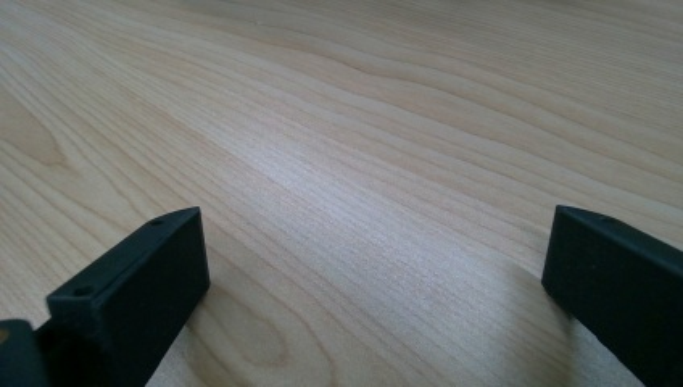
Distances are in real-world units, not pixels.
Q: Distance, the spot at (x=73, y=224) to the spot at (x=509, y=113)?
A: 20.9 cm
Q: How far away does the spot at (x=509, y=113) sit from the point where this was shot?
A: 18.3 cm
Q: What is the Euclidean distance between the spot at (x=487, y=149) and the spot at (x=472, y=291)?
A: 7.3 cm
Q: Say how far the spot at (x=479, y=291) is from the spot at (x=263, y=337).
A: 7.8 cm
